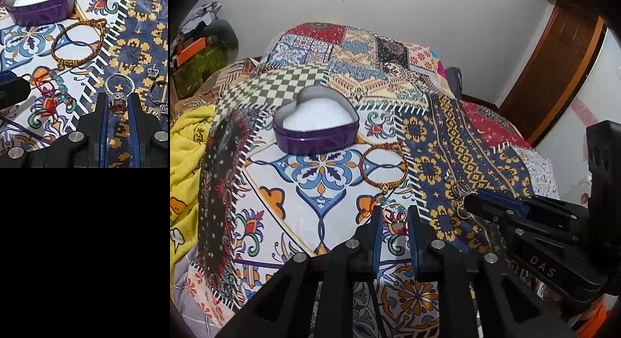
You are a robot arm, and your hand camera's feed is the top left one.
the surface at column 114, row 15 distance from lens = 0.215 m
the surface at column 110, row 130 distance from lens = 0.153 m
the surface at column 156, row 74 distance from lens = 0.165 m
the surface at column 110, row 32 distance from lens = 0.202 m
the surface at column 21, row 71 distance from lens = 0.202 m
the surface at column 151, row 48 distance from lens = 0.179 m
